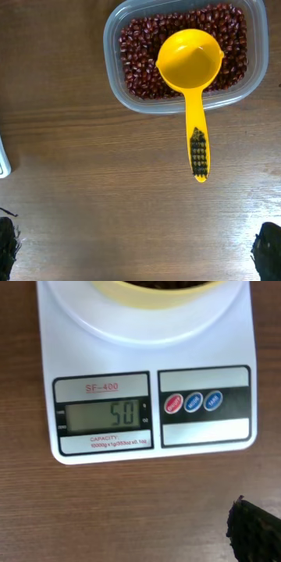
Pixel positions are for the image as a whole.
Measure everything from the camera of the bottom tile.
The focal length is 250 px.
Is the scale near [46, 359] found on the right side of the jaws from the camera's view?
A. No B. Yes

A. No

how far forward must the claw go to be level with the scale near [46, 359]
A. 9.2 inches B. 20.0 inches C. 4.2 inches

C. 4.2 inches

